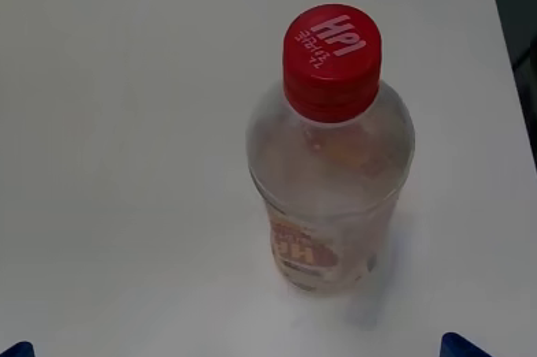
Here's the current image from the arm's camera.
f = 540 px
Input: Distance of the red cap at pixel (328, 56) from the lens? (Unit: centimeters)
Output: 15.9
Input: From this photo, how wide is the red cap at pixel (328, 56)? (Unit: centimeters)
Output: 2.9
